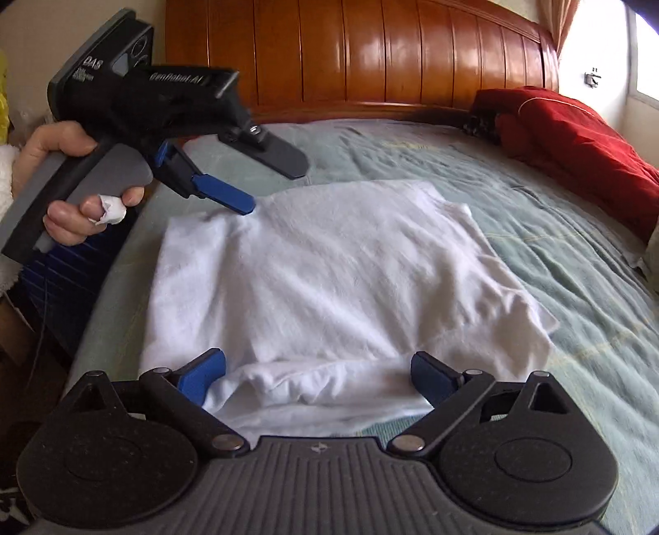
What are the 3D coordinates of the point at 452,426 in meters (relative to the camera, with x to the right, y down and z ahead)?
(0.032, 0.034, 0.062)

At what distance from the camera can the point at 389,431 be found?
0.155 meters

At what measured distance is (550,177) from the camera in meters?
0.546

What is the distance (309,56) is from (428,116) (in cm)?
42.5

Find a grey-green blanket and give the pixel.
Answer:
[515, 231]

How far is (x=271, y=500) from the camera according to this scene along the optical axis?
0.133ft

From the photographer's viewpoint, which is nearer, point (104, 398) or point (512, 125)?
point (104, 398)

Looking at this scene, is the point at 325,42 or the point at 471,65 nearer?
the point at 325,42

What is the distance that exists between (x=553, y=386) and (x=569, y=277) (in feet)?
1.141

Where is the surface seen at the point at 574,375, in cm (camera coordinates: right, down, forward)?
(21.8, 7.9, 18.3)

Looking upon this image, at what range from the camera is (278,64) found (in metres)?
0.711

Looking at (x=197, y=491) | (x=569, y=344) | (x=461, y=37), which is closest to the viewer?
(x=197, y=491)

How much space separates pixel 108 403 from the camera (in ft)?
0.204

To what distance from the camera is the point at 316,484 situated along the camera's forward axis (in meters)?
0.045

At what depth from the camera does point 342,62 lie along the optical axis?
74.0cm

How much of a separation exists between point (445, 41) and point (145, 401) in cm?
119.8

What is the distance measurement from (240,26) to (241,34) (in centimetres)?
3.1

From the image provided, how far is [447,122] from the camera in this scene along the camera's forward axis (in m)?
0.871
